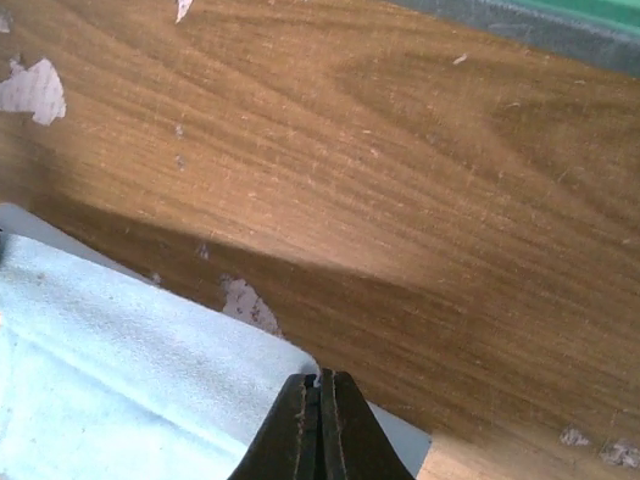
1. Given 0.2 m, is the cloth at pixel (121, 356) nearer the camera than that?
Yes.
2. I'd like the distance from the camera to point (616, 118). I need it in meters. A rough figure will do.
Estimated at 0.09 m.
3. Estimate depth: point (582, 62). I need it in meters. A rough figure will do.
0.09 m or so.
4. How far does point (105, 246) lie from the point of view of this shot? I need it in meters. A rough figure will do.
Point (105, 246) sits about 0.14 m away.
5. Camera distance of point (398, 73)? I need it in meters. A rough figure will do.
Depth: 0.11 m.
